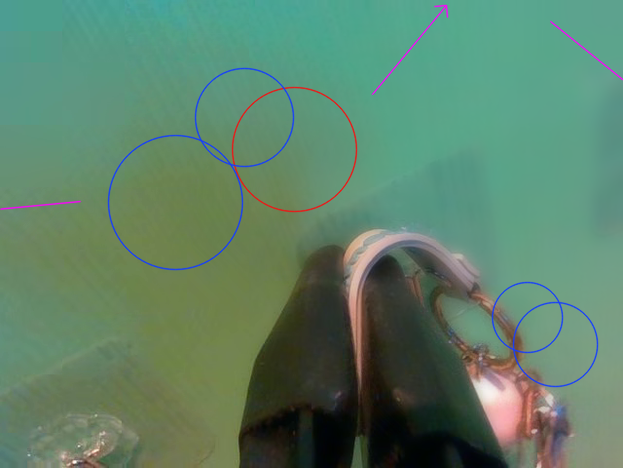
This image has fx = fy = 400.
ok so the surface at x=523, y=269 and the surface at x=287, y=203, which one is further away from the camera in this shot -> The surface at x=523, y=269
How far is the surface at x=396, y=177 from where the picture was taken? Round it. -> 9 centimetres
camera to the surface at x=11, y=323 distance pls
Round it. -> 9 centimetres
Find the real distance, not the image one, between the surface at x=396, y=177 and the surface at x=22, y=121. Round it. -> 8 centimetres
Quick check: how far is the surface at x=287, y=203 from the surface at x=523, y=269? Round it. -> 8 centimetres
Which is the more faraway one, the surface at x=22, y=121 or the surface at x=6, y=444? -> The surface at x=6, y=444
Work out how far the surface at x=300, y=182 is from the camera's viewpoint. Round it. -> 9 centimetres
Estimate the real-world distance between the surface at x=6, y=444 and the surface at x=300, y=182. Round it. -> 10 centimetres
